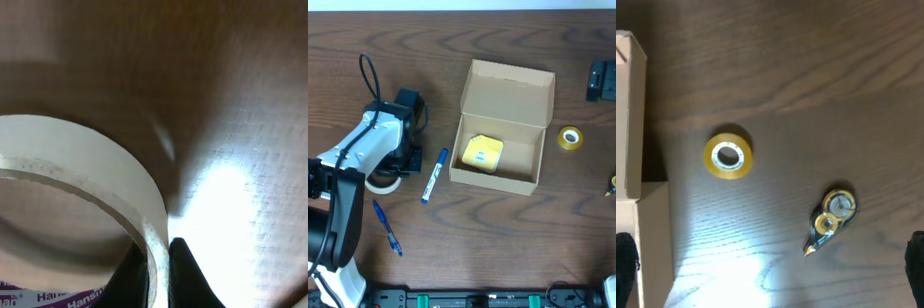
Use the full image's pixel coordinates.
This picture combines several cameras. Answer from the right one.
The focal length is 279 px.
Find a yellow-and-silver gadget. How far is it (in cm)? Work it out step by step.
Pixel: (827, 217)
Edge pixels: (807, 237), (852, 193)
Size in pixels = sqrt((852 - 807)^2 + (237 - 193)^2) = 63 px
Real size ≈ 8.1 cm
Depth = focal length * real size / size in pixels = 279 * 8.1 / 63 = 35.9 cm
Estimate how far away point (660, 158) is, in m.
0.335
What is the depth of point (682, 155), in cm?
33.7
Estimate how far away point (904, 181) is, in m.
0.361
